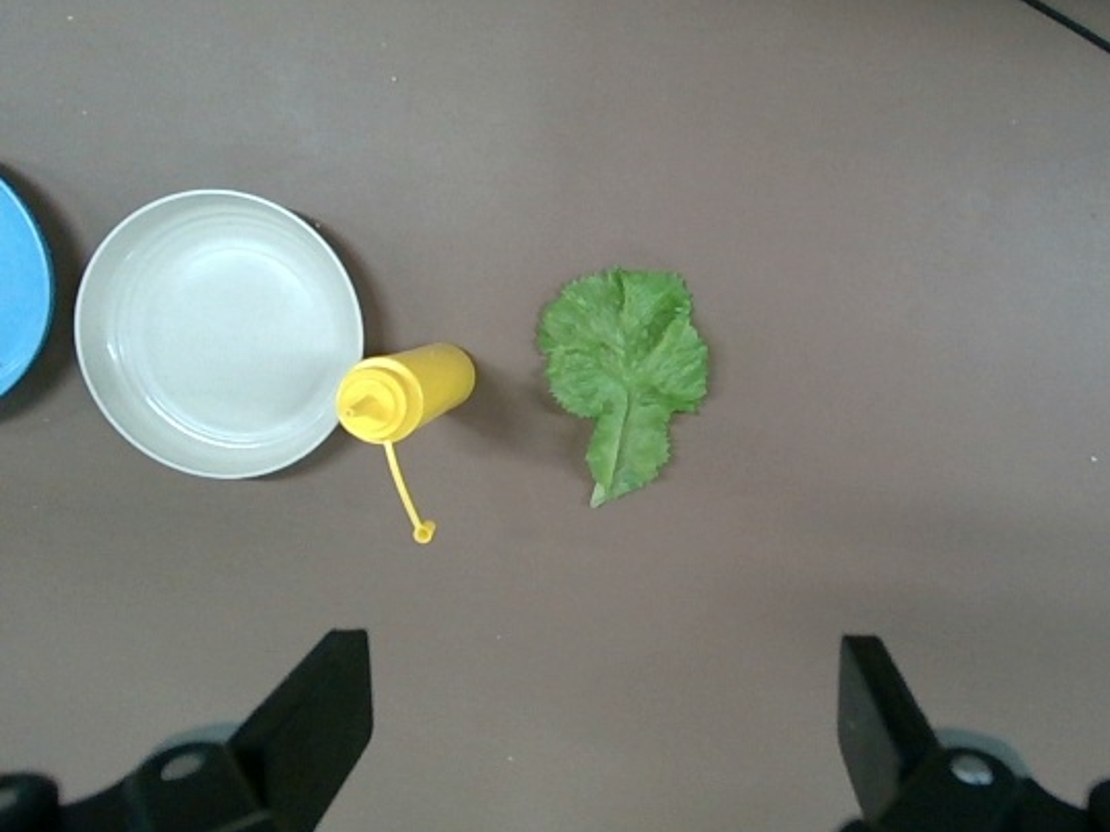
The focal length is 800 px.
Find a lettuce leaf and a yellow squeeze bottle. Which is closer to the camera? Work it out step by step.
Lettuce leaf: at (626, 354), depth ~ 55.9 cm
Yellow squeeze bottle: at (393, 395), depth ~ 42.6 cm
Compare the depths: 42.6 < 55.9
Answer: yellow squeeze bottle
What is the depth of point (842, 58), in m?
0.55
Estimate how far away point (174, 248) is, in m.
0.56
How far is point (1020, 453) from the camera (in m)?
0.58
